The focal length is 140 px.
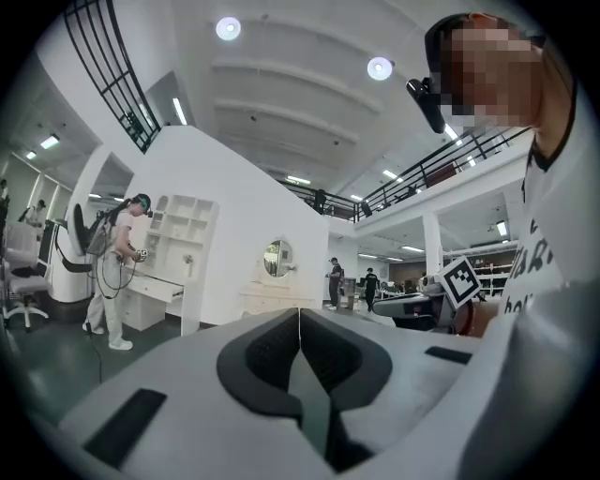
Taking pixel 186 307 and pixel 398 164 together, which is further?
pixel 398 164

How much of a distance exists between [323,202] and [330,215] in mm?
515

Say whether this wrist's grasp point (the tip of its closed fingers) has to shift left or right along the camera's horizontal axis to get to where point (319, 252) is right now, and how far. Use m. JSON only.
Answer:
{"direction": "right", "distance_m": 0.327}

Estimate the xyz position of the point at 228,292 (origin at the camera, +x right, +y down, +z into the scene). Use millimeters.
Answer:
(-1058, 752, 1907)

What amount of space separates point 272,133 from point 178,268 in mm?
5723

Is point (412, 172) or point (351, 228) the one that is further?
point (351, 228)

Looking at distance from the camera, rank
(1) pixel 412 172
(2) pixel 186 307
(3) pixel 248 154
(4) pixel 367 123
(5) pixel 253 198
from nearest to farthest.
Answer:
1. (2) pixel 186 307
2. (5) pixel 253 198
3. (1) pixel 412 172
4. (4) pixel 367 123
5. (3) pixel 248 154

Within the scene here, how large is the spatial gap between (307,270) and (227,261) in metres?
1.256

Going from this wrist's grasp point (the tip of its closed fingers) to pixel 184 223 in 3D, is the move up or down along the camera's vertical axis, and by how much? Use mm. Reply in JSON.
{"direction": "up", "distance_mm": 314}

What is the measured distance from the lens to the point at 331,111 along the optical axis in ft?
12.759

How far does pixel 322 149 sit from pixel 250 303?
6.259 m

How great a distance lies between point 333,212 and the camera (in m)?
4.779

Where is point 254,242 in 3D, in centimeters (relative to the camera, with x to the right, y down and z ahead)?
(-70.1, 1.6, 213.6)

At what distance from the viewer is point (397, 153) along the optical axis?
4.500 m

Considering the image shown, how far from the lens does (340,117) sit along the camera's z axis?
13.382ft

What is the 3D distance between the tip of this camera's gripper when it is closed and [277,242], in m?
2.140

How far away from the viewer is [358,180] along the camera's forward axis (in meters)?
6.193

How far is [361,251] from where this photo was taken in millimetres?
6105

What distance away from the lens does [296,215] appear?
2428 mm

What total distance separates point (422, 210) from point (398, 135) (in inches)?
119.35

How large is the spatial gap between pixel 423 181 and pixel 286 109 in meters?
4.924

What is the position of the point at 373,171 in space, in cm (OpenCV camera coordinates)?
(329.6, -315.0, 556.2)

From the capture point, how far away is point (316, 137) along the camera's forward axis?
4.888 metres

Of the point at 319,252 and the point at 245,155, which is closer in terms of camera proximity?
the point at 319,252

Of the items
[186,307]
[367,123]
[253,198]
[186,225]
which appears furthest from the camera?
[367,123]

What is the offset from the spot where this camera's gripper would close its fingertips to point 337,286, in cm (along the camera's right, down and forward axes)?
(120.6, 142.4, 433.3)

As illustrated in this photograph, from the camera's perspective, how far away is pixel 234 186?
2.204 meters
